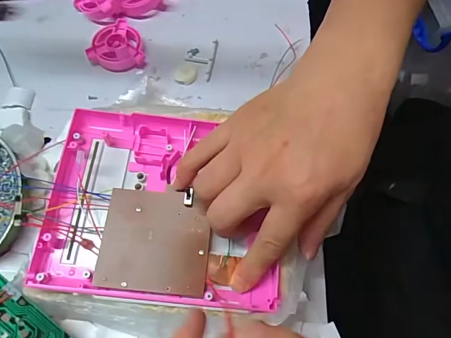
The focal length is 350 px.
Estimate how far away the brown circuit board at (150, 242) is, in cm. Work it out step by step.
Opposite edges: (100, 244), (209, 244)
Real span ≈ 7.6 cm
Span in the image = 209 − 100 = 109 px
Depth = focal length × real span / span in the image = 350 × 7.6 / 109 = 24.4 cm
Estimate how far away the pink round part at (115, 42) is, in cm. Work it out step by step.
Opposite edges: (85, 50), (144, 50)
Real span ≈ 5.9 cm
Span in the image = 144 − 85 = 59 px
Depth = focal length × real span / span in the image = 350 × 5.9 / 59 = 35.0 cm
